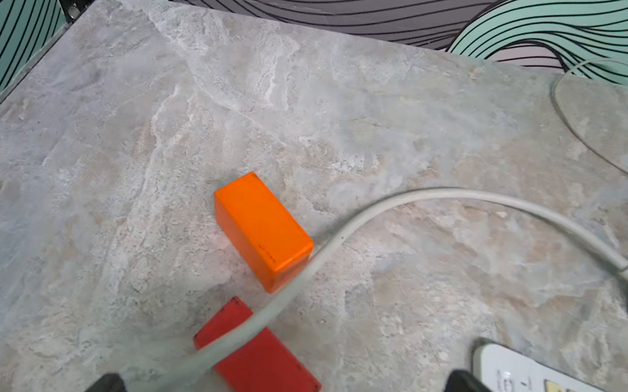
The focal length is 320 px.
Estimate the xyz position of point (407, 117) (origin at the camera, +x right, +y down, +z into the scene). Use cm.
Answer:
(8.3, -6.7, 30.6)

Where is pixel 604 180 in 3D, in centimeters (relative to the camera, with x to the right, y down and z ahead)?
(24.7, -1.3, 30.3)

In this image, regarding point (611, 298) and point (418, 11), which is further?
point (418, 11)

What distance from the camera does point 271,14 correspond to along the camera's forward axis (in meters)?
0.40

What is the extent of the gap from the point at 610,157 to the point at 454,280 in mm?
224

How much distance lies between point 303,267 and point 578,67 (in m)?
0.45

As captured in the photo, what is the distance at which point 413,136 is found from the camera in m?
0.29

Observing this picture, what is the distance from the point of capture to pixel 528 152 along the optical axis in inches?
12.10

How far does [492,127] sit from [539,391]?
21.3 cm

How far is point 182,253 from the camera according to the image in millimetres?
188

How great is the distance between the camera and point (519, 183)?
0.921 ft

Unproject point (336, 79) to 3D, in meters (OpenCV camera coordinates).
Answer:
(0.020, -0.105, 0.319)

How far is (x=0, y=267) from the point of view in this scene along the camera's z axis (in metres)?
0.16

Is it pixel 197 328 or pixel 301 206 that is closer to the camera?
pixel 197 328

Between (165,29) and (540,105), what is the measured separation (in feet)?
1.28

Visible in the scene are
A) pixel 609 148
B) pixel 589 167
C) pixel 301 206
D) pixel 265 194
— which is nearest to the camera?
pixel 265 194

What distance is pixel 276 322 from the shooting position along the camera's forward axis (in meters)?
0.18

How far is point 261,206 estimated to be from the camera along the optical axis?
18.5 centimetres

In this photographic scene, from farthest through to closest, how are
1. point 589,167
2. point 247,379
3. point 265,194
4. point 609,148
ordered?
1. point 609,148
2. point 589,167
3. point 265,194
4. point 247,379

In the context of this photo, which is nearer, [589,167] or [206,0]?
[589,167]

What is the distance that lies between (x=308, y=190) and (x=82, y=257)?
0.484 ft

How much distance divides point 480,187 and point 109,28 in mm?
363

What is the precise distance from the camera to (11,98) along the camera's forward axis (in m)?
0.23
